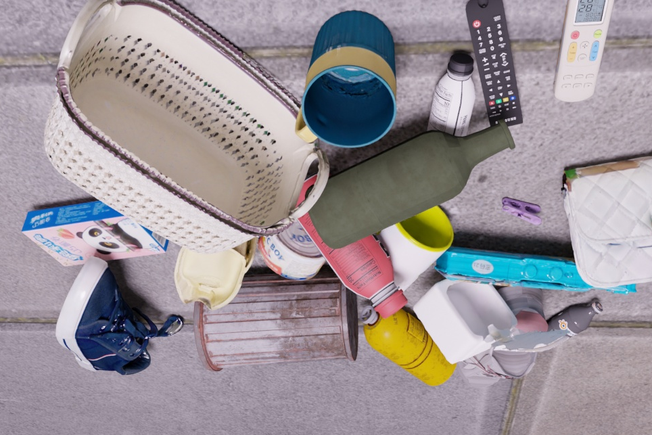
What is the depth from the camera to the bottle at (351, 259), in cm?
69.7
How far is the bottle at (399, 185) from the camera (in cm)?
61.4
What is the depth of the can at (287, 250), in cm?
74.6
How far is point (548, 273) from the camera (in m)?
0.74
